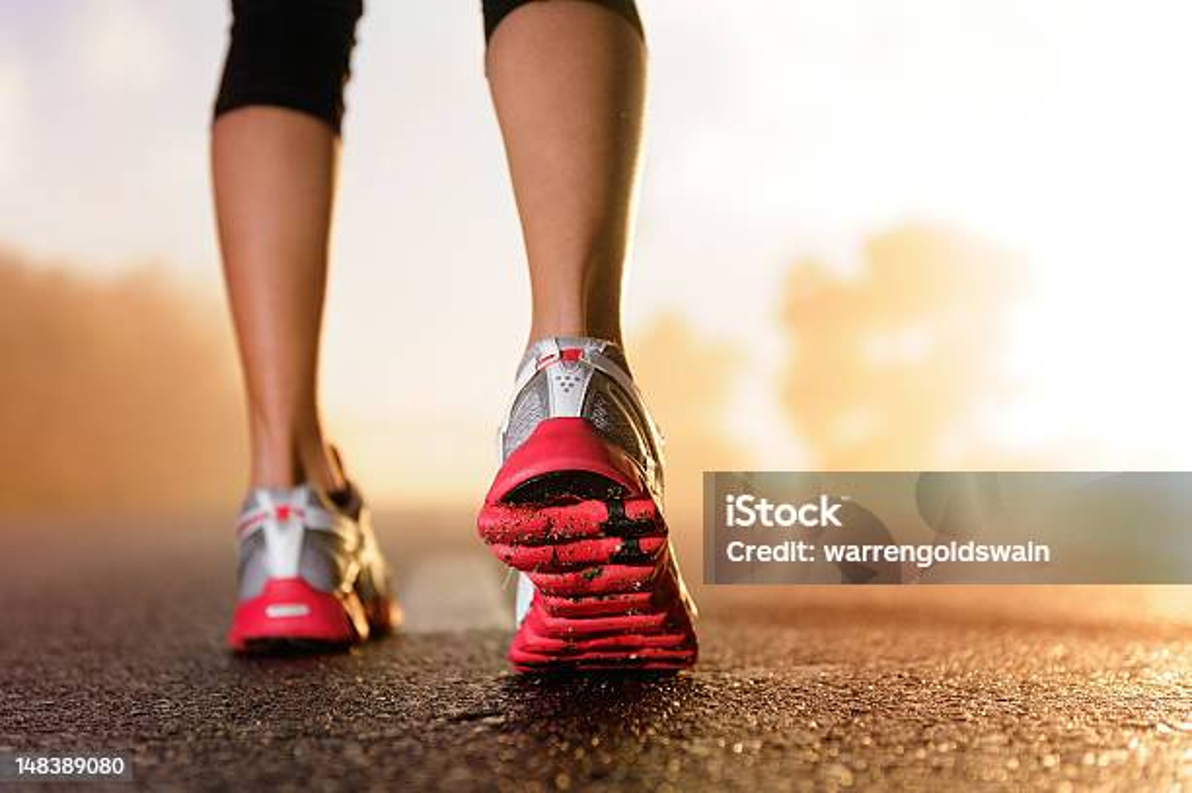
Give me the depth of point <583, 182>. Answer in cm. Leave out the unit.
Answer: 103.2
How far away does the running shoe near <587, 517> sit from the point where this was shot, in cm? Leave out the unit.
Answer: 93.5
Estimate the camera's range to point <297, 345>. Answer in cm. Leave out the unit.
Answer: 123.9
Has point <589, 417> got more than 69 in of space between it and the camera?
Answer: no
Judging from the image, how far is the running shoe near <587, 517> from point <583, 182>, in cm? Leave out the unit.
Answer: 20.4
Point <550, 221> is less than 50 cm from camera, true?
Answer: no
